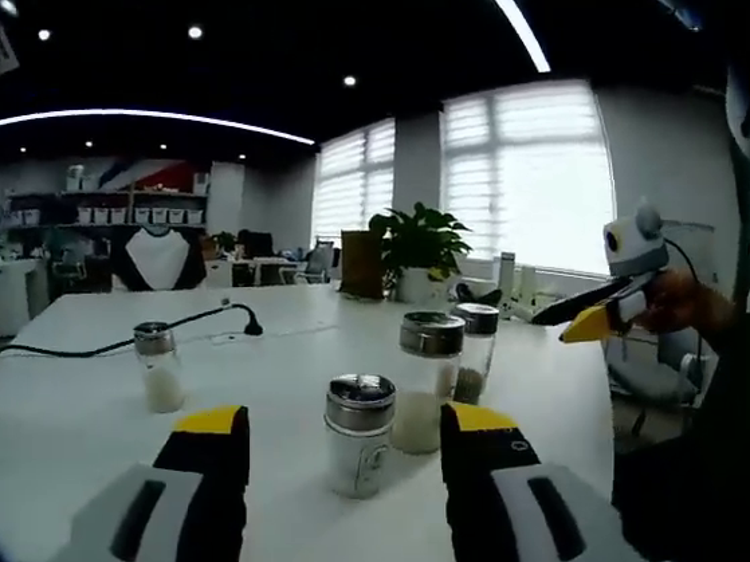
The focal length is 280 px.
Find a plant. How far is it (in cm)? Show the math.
Position in the image: (423, 239)
Opposite edges: (381, 244), (460, 238)
Apparent size = sqrt((460 - 381)^2 + (244 - 238)^2) = 79 px
True size ≈ 28.5 cm
Distance = focal length * true size / apparent size = 280 * 28.5 / 79 = 101.0 cm
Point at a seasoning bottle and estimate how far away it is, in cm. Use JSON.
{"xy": [432, 334], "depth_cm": 19.9}
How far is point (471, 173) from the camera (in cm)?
237.8
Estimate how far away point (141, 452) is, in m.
0.158
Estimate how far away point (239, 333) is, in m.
0.513
